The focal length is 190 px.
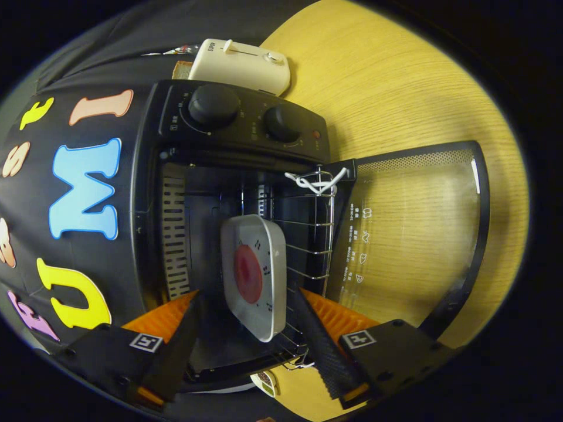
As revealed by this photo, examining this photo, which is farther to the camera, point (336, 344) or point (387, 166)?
point (387, 166)

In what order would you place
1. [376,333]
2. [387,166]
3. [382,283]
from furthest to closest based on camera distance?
[382,283] > [387,166] > [376,333]

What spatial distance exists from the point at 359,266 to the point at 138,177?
0.21 meters

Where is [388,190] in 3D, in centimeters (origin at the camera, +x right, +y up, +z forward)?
(9.9, 2.2, 15.6)

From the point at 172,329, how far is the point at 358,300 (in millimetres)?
176

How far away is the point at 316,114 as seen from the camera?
177mm

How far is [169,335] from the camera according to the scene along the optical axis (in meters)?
0.07

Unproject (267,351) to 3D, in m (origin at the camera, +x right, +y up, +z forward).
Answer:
(-0.008, -0.198, 0.175)

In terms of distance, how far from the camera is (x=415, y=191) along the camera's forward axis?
0.14 metres

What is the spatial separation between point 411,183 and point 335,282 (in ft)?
0.47

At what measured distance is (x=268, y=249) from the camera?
16.0 cm

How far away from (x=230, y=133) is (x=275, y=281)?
140 mm

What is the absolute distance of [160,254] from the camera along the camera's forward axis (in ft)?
0.37

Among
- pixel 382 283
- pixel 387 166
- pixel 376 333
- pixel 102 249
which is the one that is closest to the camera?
pixel 376 333

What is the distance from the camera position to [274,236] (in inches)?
6.26

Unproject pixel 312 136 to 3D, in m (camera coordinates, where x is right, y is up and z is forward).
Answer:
(0.031, 0.081, 0.170)

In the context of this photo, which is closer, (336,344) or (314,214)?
(336,344)

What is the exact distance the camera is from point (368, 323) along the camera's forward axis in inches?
3.34

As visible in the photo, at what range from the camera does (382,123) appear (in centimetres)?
15.2

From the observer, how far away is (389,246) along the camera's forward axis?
0.15 metres

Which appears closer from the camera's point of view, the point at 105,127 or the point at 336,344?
the point at 336,344

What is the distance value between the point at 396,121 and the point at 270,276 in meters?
0.20

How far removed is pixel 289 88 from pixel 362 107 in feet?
0.48
